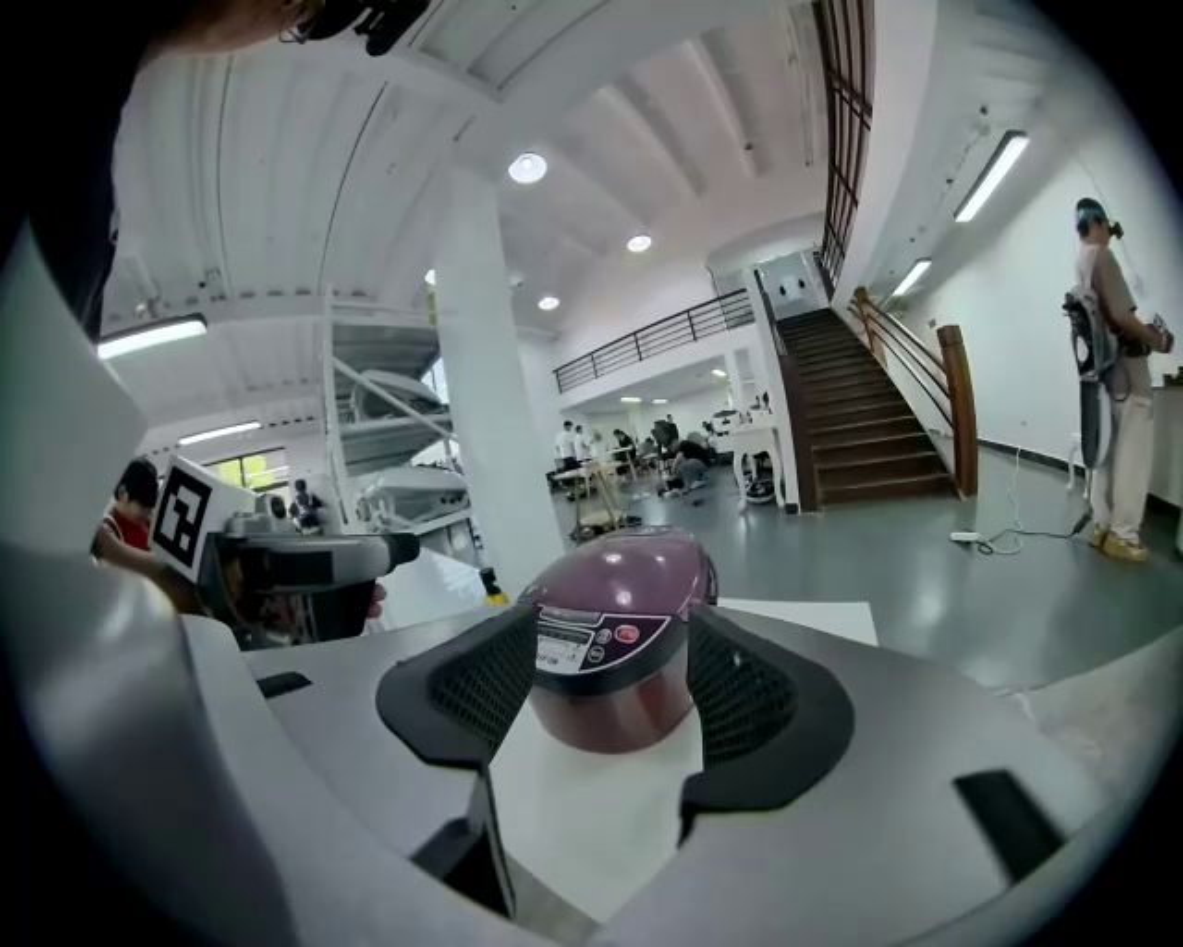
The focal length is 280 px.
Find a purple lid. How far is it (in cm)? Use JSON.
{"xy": [651, 570], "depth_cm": 34.6}
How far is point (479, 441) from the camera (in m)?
0.959
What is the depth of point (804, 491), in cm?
199.7
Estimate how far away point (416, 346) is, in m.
1.183
